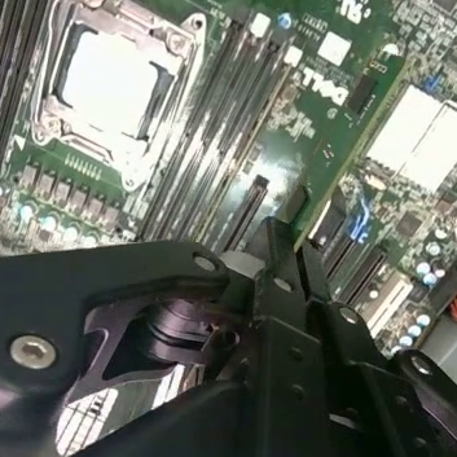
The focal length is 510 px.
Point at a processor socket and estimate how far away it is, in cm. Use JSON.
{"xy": [119, 66], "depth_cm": 26.2}
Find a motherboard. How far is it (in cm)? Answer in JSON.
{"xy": [448, 57], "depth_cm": 25.5}
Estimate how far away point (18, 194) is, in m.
0.307
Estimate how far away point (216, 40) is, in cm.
25.9
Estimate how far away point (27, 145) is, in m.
0.292
